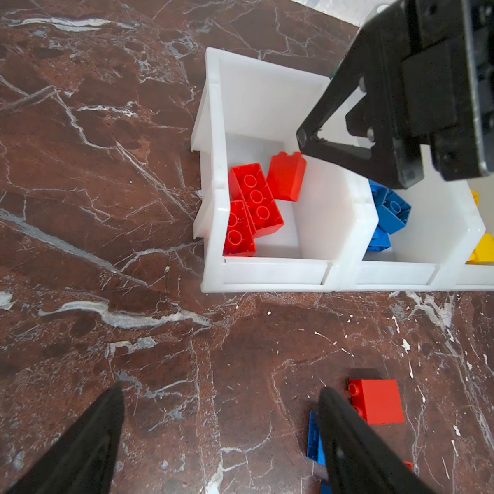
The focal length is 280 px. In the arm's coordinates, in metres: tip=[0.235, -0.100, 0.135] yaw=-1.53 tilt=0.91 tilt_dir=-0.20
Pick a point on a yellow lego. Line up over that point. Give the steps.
Yellow lego: pixel (485, 254)
Going straight down, the gripper lands at: (166, 389)
Gap right in the picture ≈ 0.343 m
Gap up in the picture ≈ 0.120 m
Picture right, in the arm's axes = (cos(yaw), sin(yaw)) = (cos(-1.53), sin(-1.53)) = (0.041, -0.999)
Picture up, in the arm's axes = (-sin(yaw), cos(yaw)) = (0.999, 0.041)
Move = gap right · picture right + gap up · picture up = 0.343 · (0.041, -0.999) + 0.120 · (0.999, 0.041) = (0.134, -0.338) m
Target = tip + move = (0.235, -0.100) + (0.134, -0.338) = (0.369, -0.438) m
Length of the move = √(0.134² + (-0.338)²) = 0.364 m
Lined up before moving (within 0.02 m)? 0.364 ≥ 0.02, so no
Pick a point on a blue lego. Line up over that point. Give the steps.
Blue lego: pixel (384, 245)
Going straight down, the gripper lands at: (166, 389)
Gap right in the picture ≈ 0.216 m
Gap up in the picture ≈ 0.123 m
Picture right, in the arm's axes = (cos(yaw), sin(yaw)) = (cos(-1.53), sin(-1.53)) = (0.041, -0.999)
Picture up, in the arm's axes = (-sin(yaw), cos(yaw)) = (0.999, 0.041)
Move = gap right · picture right + gap up · picture up = 0.216 · (0.041, -0.999) + 0.123 · (0.999, 0.041) = (0.132, -0.211) m
Target = tip + move = (0.235, -0.100) + (0.132, -0.211) = (0.367, -0.311) m
Length of the move = √(0.132² + (-0.211)²) = 0.249 m
Lined up before moving (within 0.02 m)? 0.249 ≥ 0.02, so no
